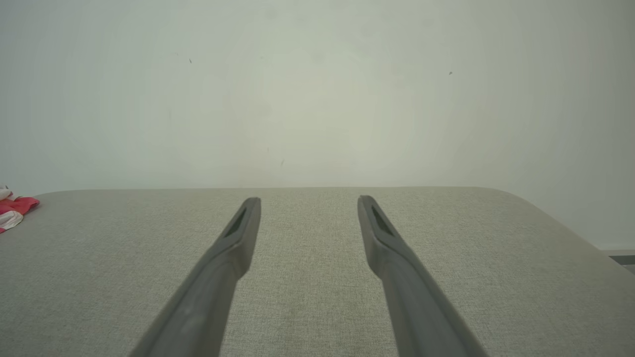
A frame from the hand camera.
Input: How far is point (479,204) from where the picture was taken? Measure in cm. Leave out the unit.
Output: 39.7
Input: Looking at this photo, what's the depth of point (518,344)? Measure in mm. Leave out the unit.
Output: 188
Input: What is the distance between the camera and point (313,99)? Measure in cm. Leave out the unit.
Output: 56.5
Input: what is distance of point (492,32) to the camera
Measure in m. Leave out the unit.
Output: 0.490
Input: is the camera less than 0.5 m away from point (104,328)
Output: yes
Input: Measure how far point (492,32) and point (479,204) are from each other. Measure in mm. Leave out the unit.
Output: 387
